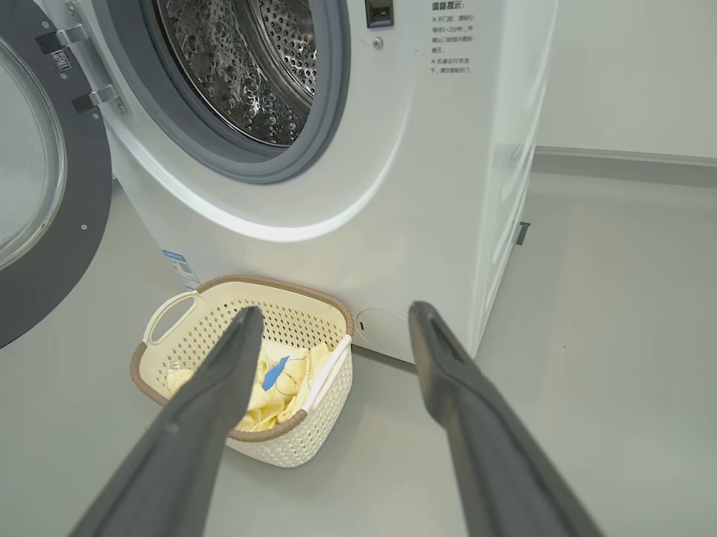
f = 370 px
**What's the camera's distance to point (603, 375)?
(A) 54.3 centimetres
(B) 30.2 centimetres
(C) 16.8 centimetres
(D) 97.5 centimetres**
(A) 54.3 centimetres

**What's the camera's distance to point (49, 370)?
(A) 132.0 centimetres
(B) 36.0 centimetres
(C) 68.9 centimetres**
(C) 68.9 centimetres

**What's the camera's distance to point (455, 382)?
(A) 8.5 centimetres
(B) 15.5 centimetres
(C) 4.7 centimetres**
(A) 8.5 centimetres

**What's the camera's distance to point (688, 145)?
(A) 151.4 centimetres
(B) 79.0 centimetres**
(B) 79.0 centimetres

**What's the camera's distance to point (425, 338)?
(A) 20.5 centimetres
(B) 9.9 centimetres**
(B) 9.9 centimetres

